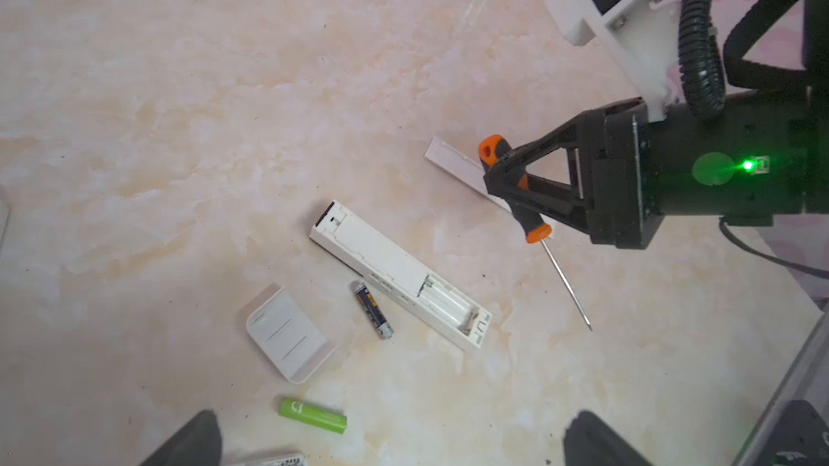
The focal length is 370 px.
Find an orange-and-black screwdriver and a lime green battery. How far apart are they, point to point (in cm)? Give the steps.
Orange-and-black screwdriver: at (536, 229), depth ~ 27.2 cm
Lime green battery: at (297, 411), depth ~ 23.3 cm
Difference across the image ~ 19.7 cm
Depth difference = 27.2 - 23.3 = 3.9 cm
Distance = sqrt(difference across the image**2 + depth difference**2) = sqrt(19.7**2 + 3.9**2) = 20.1 cm
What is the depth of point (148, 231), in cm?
25.8
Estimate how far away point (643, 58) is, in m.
0.188
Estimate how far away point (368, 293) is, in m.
0.280
